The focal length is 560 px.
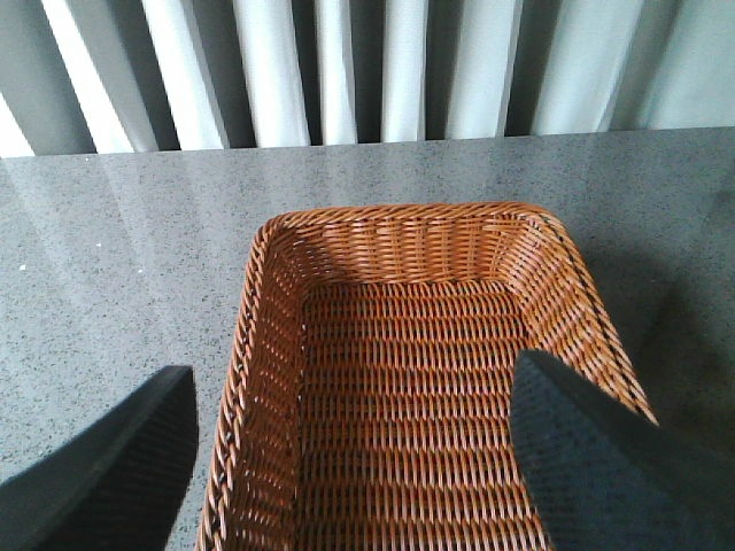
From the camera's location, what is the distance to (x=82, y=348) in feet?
1.472

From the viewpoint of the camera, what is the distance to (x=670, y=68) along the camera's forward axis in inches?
25.54

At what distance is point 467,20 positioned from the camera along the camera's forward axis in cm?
58.6

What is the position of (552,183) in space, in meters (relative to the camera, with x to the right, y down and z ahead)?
(0.198, -0.072, 0.606)

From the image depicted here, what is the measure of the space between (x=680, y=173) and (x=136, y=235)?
0.569 meters

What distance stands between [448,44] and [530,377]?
22.34 inches

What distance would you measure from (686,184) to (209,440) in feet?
1.734

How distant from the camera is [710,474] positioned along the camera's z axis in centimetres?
6.9

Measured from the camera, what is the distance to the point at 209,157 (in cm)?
65.2

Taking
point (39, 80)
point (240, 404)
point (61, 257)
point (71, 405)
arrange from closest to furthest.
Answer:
point (240, 404), point (71, 405), point (61, 257), point (39, 80)

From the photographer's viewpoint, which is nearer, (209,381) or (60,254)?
(209,381)

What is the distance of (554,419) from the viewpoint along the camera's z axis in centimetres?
9.3

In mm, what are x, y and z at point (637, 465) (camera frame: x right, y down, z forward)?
(34, 27, 71)

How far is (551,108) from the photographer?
66.6 cm

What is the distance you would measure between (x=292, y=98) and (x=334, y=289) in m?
0.268

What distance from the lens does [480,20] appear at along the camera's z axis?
58.4 centimetres

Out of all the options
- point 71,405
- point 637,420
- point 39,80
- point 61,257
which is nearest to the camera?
point 637,420

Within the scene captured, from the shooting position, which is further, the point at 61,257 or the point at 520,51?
the point at 520,51

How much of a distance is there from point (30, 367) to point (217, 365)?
5.71 inches

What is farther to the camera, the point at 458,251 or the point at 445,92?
the point at 445,92

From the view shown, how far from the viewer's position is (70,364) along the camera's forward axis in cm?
43.8

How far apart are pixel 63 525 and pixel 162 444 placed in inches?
1.06

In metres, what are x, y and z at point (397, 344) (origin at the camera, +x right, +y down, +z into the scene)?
(0.023, 0.072, 0.426)
